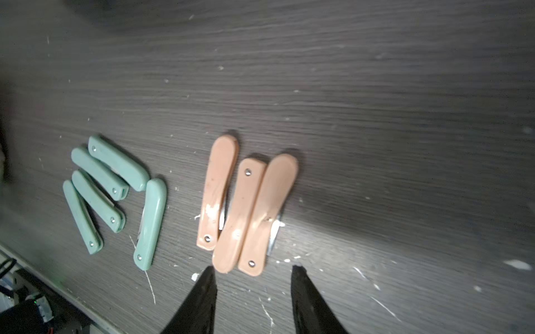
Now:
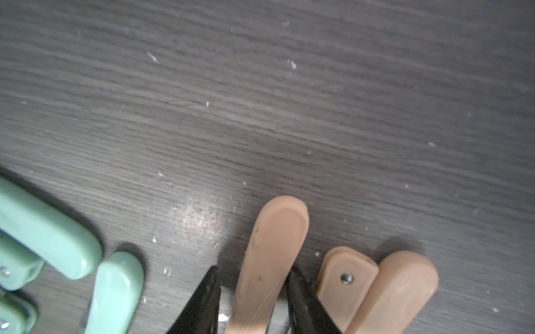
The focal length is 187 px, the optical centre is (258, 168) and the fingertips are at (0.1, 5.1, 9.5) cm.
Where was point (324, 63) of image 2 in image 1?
[234, 62]
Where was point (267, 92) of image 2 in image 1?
[212, 84]
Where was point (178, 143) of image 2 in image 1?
[178, 118]
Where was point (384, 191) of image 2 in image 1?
[276, 124]
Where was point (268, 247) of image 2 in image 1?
[216, 162]
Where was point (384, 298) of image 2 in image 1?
[266, 181]
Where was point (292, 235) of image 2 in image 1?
[226, 155]
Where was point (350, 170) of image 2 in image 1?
[256, 115]
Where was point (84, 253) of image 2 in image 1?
[142, 177]
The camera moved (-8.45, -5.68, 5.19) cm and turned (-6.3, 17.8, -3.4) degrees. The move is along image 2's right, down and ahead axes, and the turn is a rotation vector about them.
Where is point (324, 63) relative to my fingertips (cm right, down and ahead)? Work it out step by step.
In image 1: (234, 62)
Lens distortion: small
Without the rotation = (234, 62) rotated by (6.3, -17.8, 3.4) degrees = (174, 17)
Shift in x = 174 - 324 = -150 px
Pixels from centre = 174 - 258 = -84 px
Depth = (focal length * move right - pixels from centre * move ahead) / shift = (187 * (-8.45) - (-84) * 5.19) / (-150) = (-1580.15 - (-435.96)) / (-150) = -1144.19 / (-150) = 7.6 cm
Right of the camera ~ 2.7 cm
Down from the camera ~ -4.0 cm
From the fingertips = (right, down, depth) - fingertips = (2.7, -4.0, 7.6) - (0.1, 5.1, 9.5) = (2.6, -9.1, -1.9) cm
Is that point where the fingertips would close? no
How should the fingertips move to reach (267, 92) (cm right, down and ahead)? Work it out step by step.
In image 1: (212, 84)
Lens distortion: small
Without the rotation = (212, 84) rotated by (6.3, -17.8, 3.4) degrees = (144, 38)
Shift in x = 144 - 267 = -123 px
Pixels from centre = 144 - 258 = -114 px
Depth = (focal length * move right - pixels from centre * move ahead) / shift = (187 * (-8.45) - (-114) * 5.19) / (-123) = (-1580.15 - (-591.66)) / (-123) = -988.49 / (-123) = 8.0 cm
Right of the camera ~ 0.4 cm
Down from the camera ~ -3.0 cm
From the fingertips = (right, down, depth) - fingertips = (0.4, -3.0, 8.0) - (0.1, 5.1, 9.5) = (0.3, -8.1, -1.5) cm
Is that point where the fingertips would close? no
